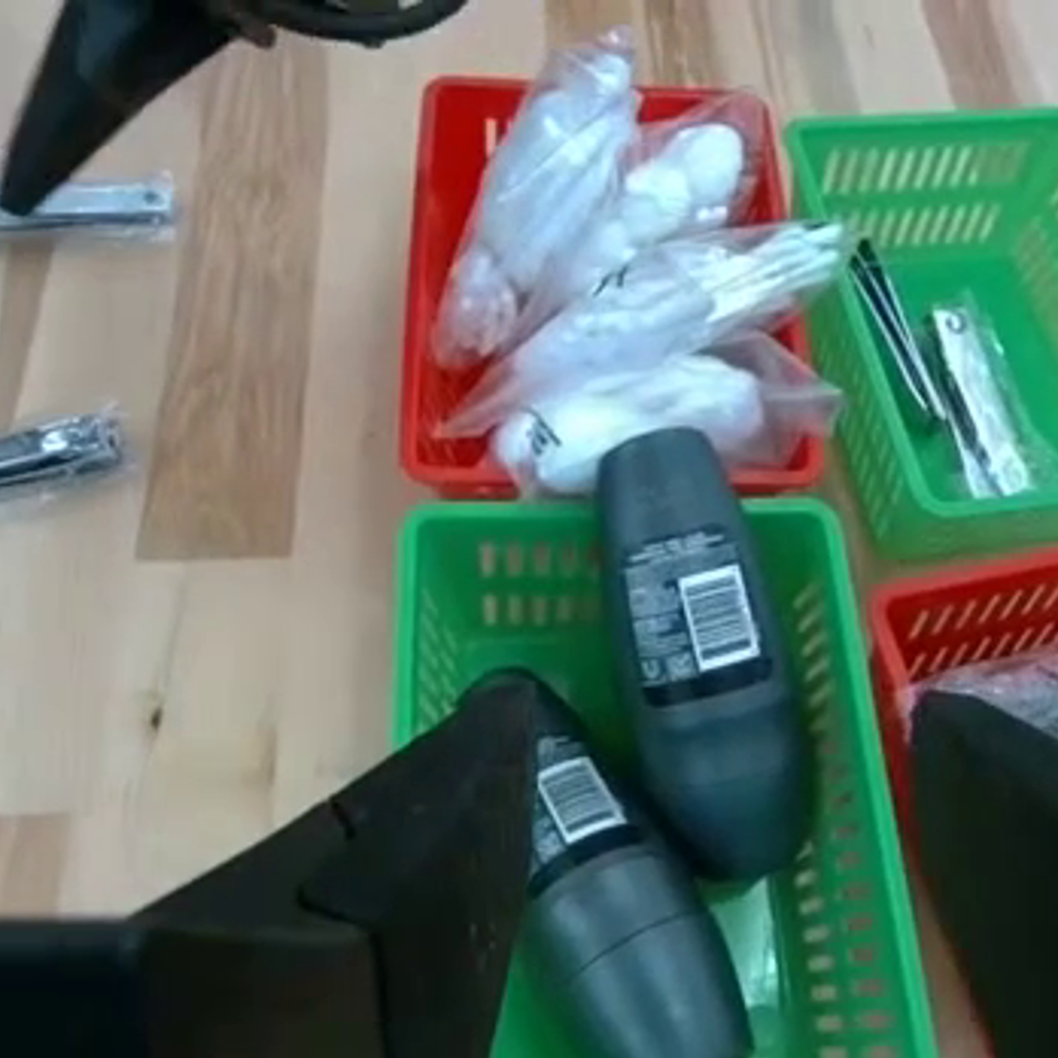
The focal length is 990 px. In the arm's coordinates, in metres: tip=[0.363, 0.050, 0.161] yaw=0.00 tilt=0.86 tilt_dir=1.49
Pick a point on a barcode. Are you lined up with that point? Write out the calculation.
Barcode: at (712, 591)
Spot straight below the gripper: (618, 911)
Gap right in the image: about 0.020 m
Gap up in the image: about 0.068 m
Image right, in the arm's axes = (cos(yaw), sin(yaw)) = (cos(0.00), sin(0.00)) = (1.000, 0.000)
Image up, in the arm's axes = (-sin(yaw), cos(yaw)) = (0.000, 1.000)
Move = gap right * image right + gap up * image up = 0.020 * (1.000, 0.000) + 0.068 * (0.000, 1.000) = (0.020, 0.068) m
Goal = tip + move = (0.363, 0.050) + (0.020, 0.068) = (0.383, 0.118) m
Length of the move = sqrt(0.020^2 + 0.068^2) = 0.071 m
Lined up (within 0.02 m)? 0.071 >= 0.02, so no
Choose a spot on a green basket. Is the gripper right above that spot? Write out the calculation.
Green basket: at (497, 557)
Spot straight below the gripper: (618, 911)
Gap right in the image: about -0.033 m
Gap up in the image: about 0.089 m
Image right, in the arm's axes = (cos(yaw), sin(yaw)) = (cos(0.00), sin(0.00)) = (1.000, 0.000)
Image up, in the arm's axes = (-sin(yaw), cos(yaw)) = (0.000, 1.000)
Move = gap right * image right + gap up * image up = -0.033 * (1.000, 0.000) + 0.089 * (0.000, 1.000) = (-0.033, 0.089) m
Goal = tip + move = (0.363, 0.050) + (-0.033, 0.089) = (0.330, 0.139) m
Length of the move = sqrt((-0.033)^2 + 0.089^2) = 0.095 m
Lined up (within 0.02 m)? 0.095 >= 0.02, so no
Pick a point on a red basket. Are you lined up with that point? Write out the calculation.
Red basket: at (469, 107)
Spot straight below the gripper: (618, 911)
Gap right in the image: about -0.052 m
Gap up in the image: about 0.249 m
Image right, in the arm's axes = (cos(yaw), sin(yaw)) = (cos(0.00), sin(0.00)) = (1.000, 0.000)
Image up, in the arm's axes = (-sin(yaw), cos(yaw)) = (0.000, 1.000)
Move = gap right * image right + gap up * image up = -0.052 * (1.000, 0.000) + 0.249 * (0.000, 1.000) = (-0.052, 0.249) m
Goal = tip + move = (0.363, 0.050) + (-0.052, 0.249) = (0.311, 0.299) m
Length of the move = sqrt((-0.052)^2 + 0.249^2) = 0.254 m
Lined up (within 0.02 m)? 0.254 >= 0.02, so no
